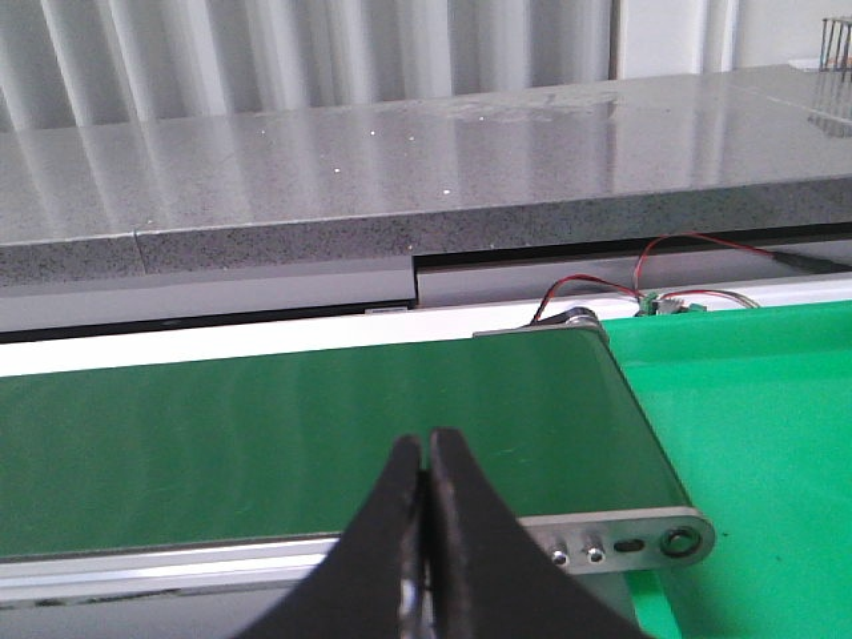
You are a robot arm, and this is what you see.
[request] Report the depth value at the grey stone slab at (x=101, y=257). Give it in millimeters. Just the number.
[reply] 542
